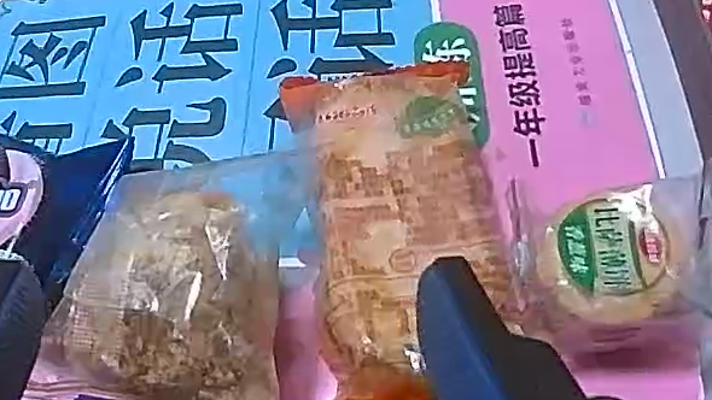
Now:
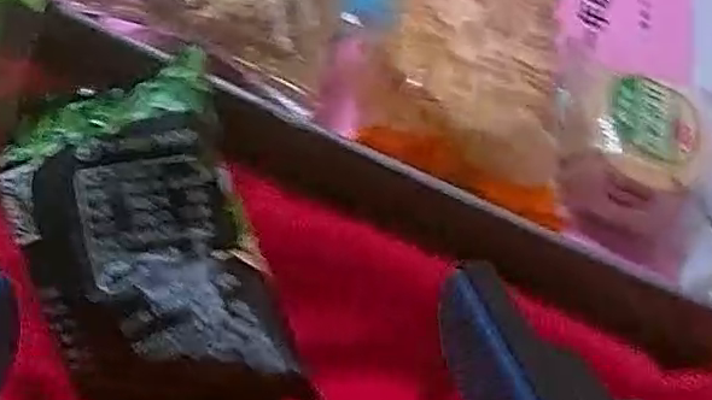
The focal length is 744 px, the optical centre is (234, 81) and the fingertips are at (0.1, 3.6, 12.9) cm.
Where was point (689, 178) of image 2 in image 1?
[670, 292]
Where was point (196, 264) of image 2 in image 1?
out of view
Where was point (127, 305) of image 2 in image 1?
out of view
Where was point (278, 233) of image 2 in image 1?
out of view
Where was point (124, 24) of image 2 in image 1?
out of view
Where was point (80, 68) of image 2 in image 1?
out of view
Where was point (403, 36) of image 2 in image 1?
[338, 307]
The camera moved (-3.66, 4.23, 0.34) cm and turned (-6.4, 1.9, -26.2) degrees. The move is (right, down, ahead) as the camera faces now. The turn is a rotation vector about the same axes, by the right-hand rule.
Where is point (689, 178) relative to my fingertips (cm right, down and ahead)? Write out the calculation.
Match in image 1: (670, 292)
Lens distortion: too large to triangulate
Depth by eye ~ 13.6 cm
Right of the camera ~ 9.7 cm
Down from the camera ~ 2.1 cm
Offset = (right, down, depth) - fingertips = (9.7, 2.1, 13.6) - (0.1, 3.6, 12.9) = (9.6, -1.5, 0.7) cm
Between the fingers? no
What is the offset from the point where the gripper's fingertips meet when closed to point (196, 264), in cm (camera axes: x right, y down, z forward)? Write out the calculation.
Match in image 1: out of view, so can't triangulate
Depth by eye ~ 11.5 cm
Right of the camera = (x - centre x) * depth / focal length = (196 - 234) * 11.5 / 744 = -0.6 cm
Down from the camera = (y - centre y) * depth / focal length = (264 - 81) * 11.5 / 744 = 2.8 cm
Offset = (right, down, depth) - fingertips = (-0.6, 2.8, 11.5) - (0.1, 3.6, 12.9) = (-0.7, -0.8, -1.4) cm
Between the fingers? maybe
